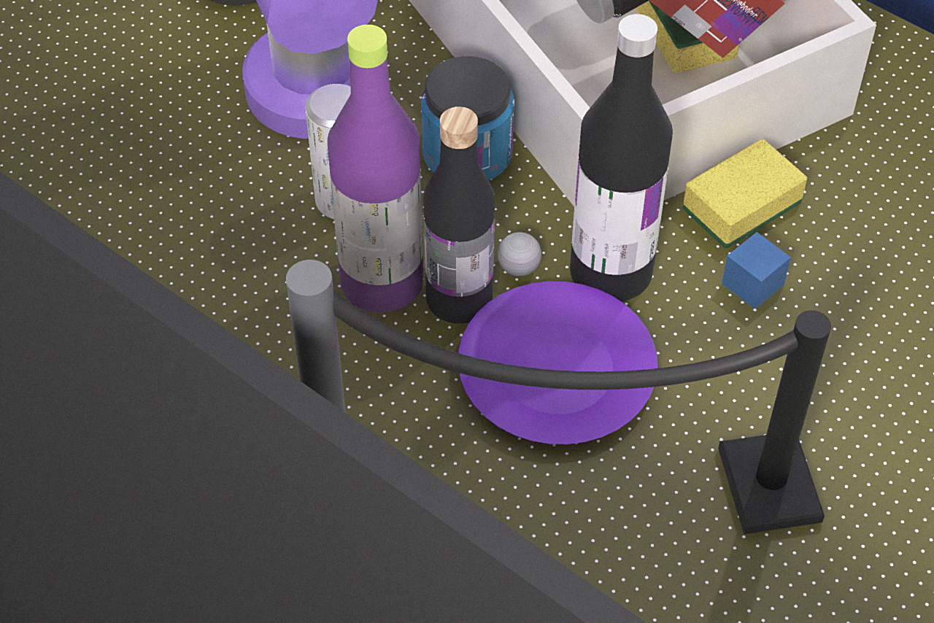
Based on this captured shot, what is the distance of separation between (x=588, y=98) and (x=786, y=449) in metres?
0.48

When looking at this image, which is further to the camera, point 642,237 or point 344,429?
point 642,237

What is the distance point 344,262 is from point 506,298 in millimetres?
147

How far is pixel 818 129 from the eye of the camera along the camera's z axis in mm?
1675

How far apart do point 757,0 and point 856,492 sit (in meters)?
0.49

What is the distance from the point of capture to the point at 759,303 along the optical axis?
1.54 meters

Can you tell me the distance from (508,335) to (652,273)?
0.491ft

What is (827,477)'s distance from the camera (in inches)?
56.66

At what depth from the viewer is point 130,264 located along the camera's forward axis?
104.6 cm

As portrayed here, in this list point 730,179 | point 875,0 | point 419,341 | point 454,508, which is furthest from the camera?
point 875,0

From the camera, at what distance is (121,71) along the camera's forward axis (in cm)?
172.3

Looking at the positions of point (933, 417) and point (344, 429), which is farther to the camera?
point (933, 417)

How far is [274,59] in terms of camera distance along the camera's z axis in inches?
64.71

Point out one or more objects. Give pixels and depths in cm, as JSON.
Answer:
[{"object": "cube", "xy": [756, 270], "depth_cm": 152.0}, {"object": "bottle", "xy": [458, 224], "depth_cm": 142.4}]

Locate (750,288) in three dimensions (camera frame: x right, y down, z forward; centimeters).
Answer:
(25.2, -2.0, 153.2)

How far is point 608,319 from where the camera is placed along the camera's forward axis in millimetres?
1524

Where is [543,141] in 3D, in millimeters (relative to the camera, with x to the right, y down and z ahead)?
(72, -160, 1617)

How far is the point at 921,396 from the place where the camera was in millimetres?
1488
